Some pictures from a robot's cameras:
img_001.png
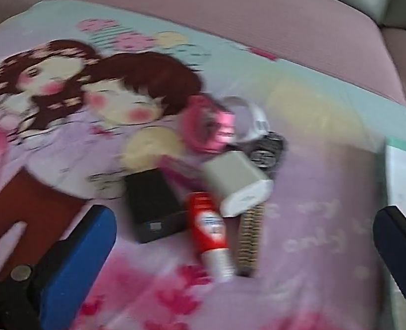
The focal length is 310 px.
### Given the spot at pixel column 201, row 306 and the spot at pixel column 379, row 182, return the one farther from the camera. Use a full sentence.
Of the spot at pixel column 201, row 306 and the spot at pixel column 379, row 182, the one farther from the camera is the spot at pixel column 379, row 182.

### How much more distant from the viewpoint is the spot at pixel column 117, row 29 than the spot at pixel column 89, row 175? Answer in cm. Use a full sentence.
With the spot at pixel column 89, row 175 set to zero depth, the spot at pixel column 117, row 29 sits at 16.5 cm.

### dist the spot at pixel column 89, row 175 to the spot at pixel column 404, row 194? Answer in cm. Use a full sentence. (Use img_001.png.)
The distance from the spot at pixel column 89, row 175 to the spot at pixel column 404, row 194 is 32.9 cm.

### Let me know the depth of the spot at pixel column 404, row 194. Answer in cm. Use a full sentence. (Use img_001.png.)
The camera sees the spot at pixel column 404, row 194 at a depth of 28.8 cm.

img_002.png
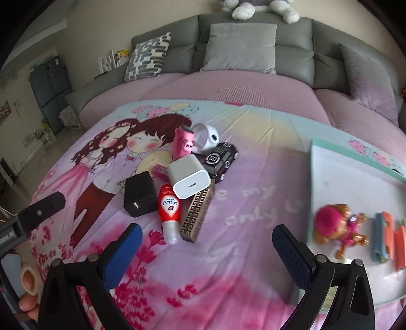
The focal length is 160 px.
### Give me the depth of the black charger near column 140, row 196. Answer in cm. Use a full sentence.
Judging by eye, the black charger near column 140, row 196 is 17.5 cm from the camera.

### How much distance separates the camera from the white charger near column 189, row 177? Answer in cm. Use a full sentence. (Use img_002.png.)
The white charger near column 189, row 177 is at a depth of 16.6 cm.

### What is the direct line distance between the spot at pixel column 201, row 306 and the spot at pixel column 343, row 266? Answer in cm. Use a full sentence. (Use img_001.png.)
The segment joining the spot at pixel column 201, row 306 and the spot at pixel column 343, row 266 has a length of 12.7 cm.

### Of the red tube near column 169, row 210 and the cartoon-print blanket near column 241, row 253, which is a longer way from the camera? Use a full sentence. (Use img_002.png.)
As for the red tube near column 169, row 210 and the cartoon-print blanket near column 241, row 253, the farther away is the red tube.

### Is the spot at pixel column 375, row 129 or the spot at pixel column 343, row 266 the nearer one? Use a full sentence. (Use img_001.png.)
Of the spot at pixel column 375, row 129 and the spot at pixel column 343, row 266, the one in front from the camera's view is the spot at pixel column 343, row 266.

